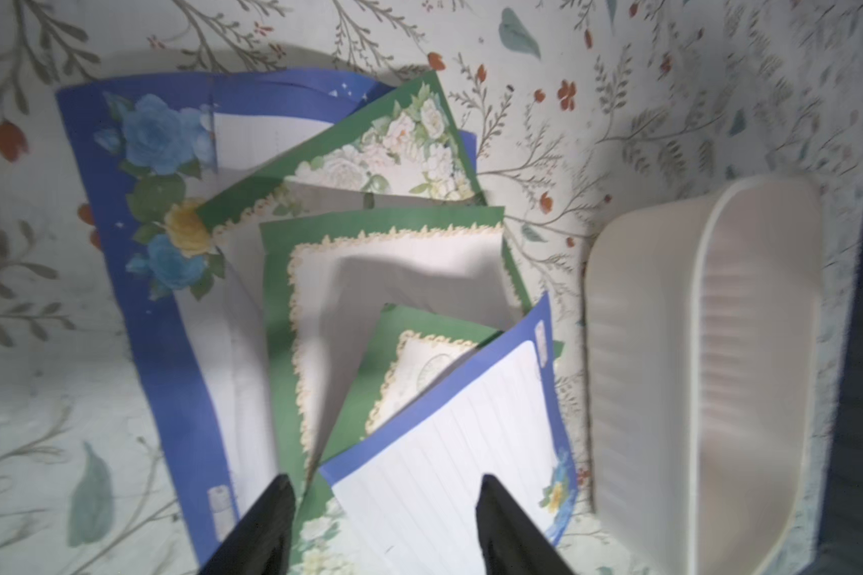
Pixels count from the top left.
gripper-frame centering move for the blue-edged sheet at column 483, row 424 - right by 47mm, down by 34mm
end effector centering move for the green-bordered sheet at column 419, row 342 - right by 14mm, up by 14mm
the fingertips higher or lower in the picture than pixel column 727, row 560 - higher
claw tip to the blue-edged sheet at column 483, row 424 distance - 80mm
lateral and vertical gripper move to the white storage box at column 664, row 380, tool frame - right by 147mm, down by 27mm
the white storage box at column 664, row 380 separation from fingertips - 169mm
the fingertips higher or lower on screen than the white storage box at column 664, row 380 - lower
